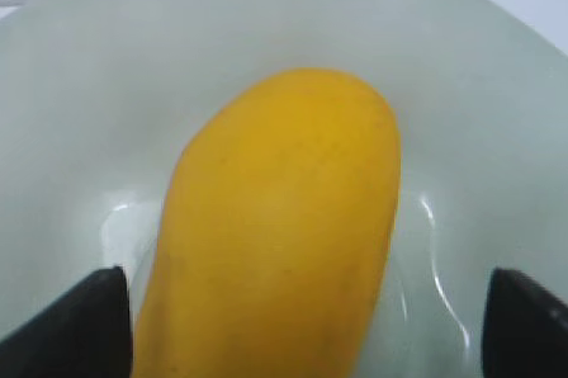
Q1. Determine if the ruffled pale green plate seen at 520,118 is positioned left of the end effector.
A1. no

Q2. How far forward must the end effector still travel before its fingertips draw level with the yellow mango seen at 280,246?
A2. 1.5 in

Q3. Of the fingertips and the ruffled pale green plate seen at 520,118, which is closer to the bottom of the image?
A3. the fingertips

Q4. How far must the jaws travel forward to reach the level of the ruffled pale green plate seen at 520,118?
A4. 2.8 in

